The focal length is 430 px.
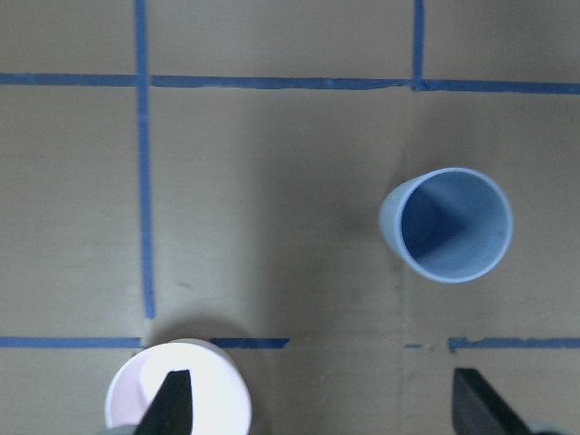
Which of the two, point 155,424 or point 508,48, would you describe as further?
point 508,48

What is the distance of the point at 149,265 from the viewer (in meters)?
0.418

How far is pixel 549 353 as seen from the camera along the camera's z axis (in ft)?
1.412

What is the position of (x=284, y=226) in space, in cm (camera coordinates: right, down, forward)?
(-0.5, 0.9, 41.8)

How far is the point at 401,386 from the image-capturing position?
0.433 meters

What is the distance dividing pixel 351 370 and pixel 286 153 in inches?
8.94

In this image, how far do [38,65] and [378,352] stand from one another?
1.415 ft

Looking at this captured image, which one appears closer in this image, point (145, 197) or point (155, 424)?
point (155, 424)

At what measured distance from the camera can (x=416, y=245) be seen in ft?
1.341

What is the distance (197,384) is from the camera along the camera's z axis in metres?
0.407

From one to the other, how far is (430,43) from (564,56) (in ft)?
0.431

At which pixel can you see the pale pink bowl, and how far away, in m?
(220, 395), 0.403 m

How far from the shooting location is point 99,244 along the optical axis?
42.0 centimetres

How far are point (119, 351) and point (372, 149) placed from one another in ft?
1.054

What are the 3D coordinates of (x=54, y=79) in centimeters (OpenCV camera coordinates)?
(-22.2, -13.0, 40.3)

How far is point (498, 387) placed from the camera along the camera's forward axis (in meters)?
0.437

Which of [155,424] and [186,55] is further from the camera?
[186,55]

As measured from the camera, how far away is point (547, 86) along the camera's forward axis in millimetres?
407
